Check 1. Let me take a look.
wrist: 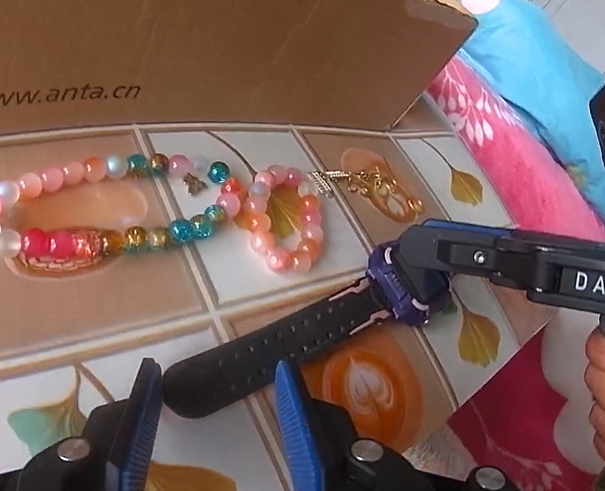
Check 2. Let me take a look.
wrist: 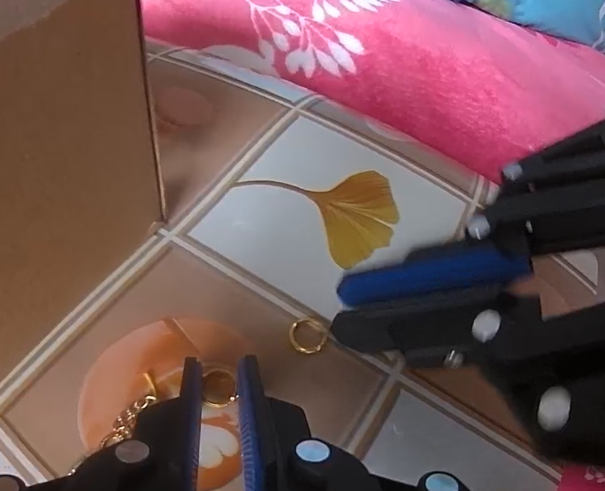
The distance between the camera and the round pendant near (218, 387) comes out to 12.4 cm.
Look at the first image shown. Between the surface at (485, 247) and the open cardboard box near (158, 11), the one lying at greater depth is the surface at (485, 247).
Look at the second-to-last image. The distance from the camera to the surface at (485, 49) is 54.9 cm.
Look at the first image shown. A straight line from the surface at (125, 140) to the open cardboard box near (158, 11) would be 6.3 cm long.
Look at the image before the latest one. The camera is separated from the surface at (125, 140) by 17.4 cm.
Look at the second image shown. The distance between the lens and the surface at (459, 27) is 27.3 cm.
